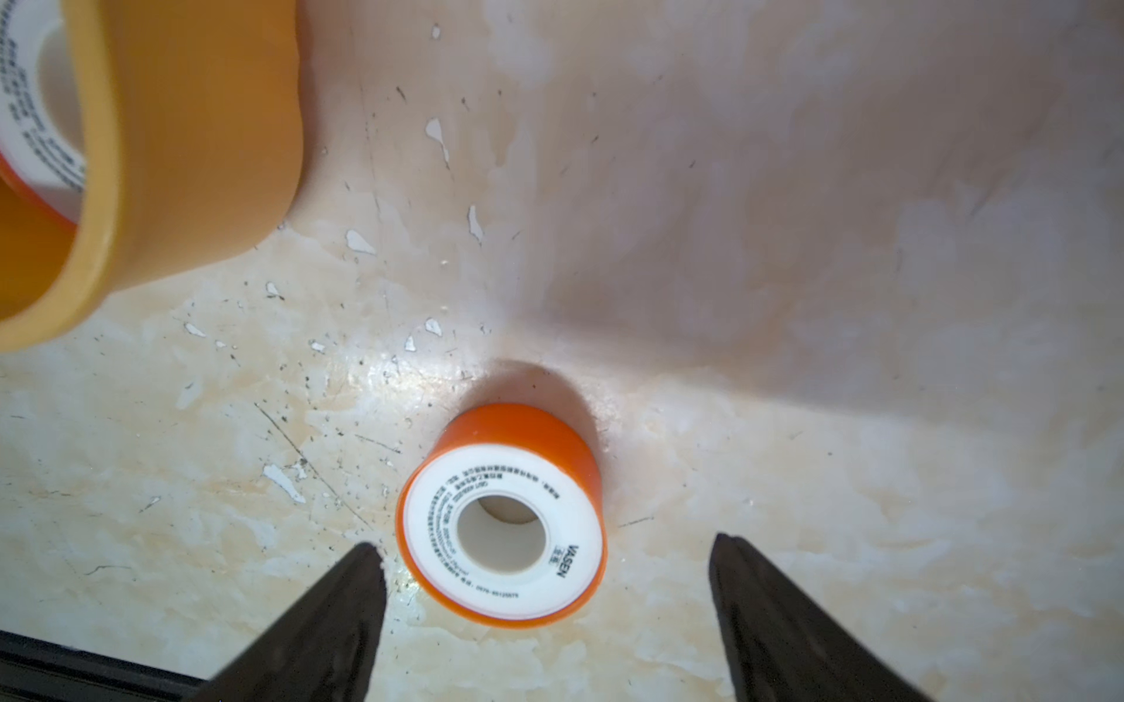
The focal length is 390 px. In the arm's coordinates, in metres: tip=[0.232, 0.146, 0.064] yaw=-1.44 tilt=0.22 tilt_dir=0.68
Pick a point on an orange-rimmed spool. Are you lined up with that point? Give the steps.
Orange-rimmed spool: at (505, 480)
Spot straight below the gripper: (564, 480)
Error right in the image: about -0.020 m
Error up in the image: about -0.002 m
Image right, in the arm's axes = (cos(yaw), sin(yaw)) = (cos(-1.44), sin(-1.44)) = (0.130, -0.991)
Image up, in the arm's axes = (-sin(yaw), cos(yaw)) = (0.991, 0.130)
Move = error right * image right + error up * image up = -0.020 * (0.130, -0.991) + (-0.002) * (0.991, 0.130) = (-0.005, 0.020) m
Goal = tip + move = (0.232, 0.146) + (-0.005, 0.020) = (0.227, 0.166) m
Distance to move = sqrt((-0.005)^2 + 0.020^2) = 0.021 m
Lined up (within 0.02 m)? 0.021 >= 0.02, so no
